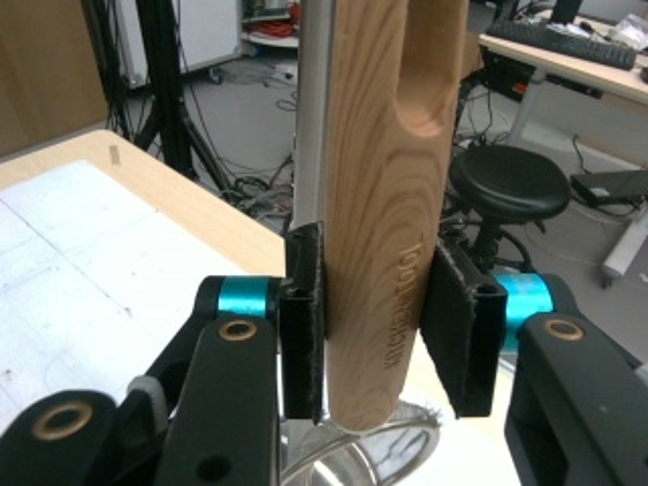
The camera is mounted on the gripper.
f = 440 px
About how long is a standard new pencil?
About 19 centimetres.
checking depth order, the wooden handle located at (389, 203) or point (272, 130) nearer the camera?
The wooden handle located at (389, 203).
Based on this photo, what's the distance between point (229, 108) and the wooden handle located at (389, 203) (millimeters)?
2472 millimetres.
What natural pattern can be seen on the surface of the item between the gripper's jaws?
It has a wavy grain pattern with curved, darker brown lines.
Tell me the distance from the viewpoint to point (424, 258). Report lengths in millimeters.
91 millimetres.
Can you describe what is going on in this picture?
A black gripper with shiny blue parts is holding a piece of wood upright above a table, with a shiny metal object below it. Behind the table is a cluttered room with cables on the floor, furniture and a desk.
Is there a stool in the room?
Yes, a black one.
